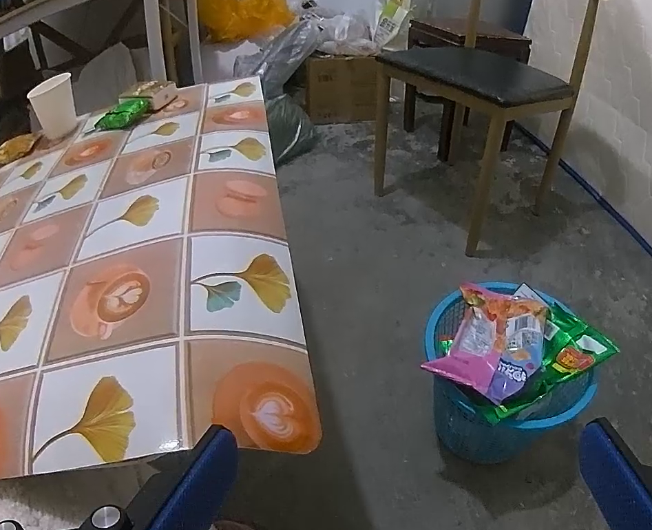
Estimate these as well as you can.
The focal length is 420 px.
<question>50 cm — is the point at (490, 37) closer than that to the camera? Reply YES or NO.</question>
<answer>NO</answer>
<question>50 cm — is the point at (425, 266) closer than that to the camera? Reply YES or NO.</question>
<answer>NO</answer>
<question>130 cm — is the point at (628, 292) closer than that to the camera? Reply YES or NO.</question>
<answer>YES</answer>
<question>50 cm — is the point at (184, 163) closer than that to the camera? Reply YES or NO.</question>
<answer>YES</answer>
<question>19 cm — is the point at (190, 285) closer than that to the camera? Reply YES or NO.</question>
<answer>NO</answer>
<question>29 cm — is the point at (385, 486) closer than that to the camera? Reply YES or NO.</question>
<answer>NO</answer>
